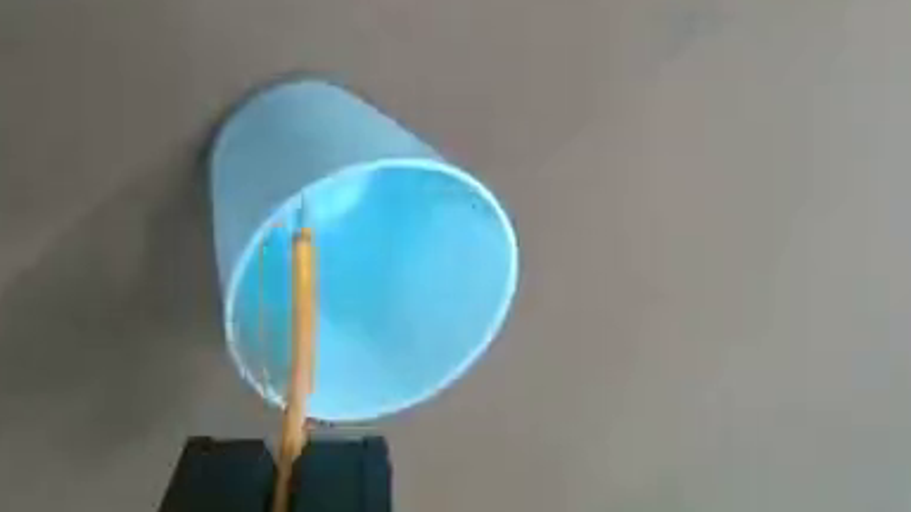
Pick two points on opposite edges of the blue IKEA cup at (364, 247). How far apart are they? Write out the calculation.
Physical size: about 9.6 cm
Edge pixels: (342, 88), (389, 414)
Size in pixels = sqrt((389 - 342)^2 + (414 - 88)^2) = 329 px
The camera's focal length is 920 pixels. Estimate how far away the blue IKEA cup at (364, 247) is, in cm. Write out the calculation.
Distance = focal length * physical size / size in pixels = 920 * 9.6 / 329 = 26.8 cm
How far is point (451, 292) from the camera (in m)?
0.26
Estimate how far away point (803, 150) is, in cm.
38.3
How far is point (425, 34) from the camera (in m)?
0.30
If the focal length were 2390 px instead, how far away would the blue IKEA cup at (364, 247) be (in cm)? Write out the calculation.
Distance = focal length * physical size / size in pixels = 2390 * 9.6 / 329 = 69.7 cm
